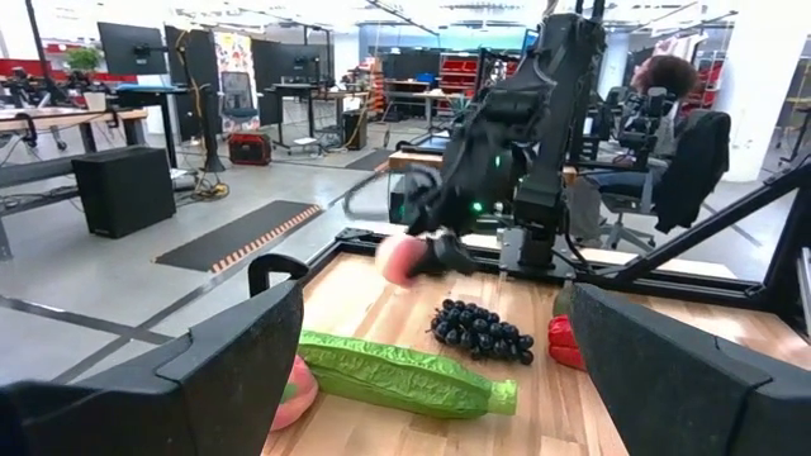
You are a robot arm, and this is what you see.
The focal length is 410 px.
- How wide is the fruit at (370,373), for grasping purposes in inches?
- About 2.3 inches.
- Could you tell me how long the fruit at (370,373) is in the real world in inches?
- About 8.6 inches.
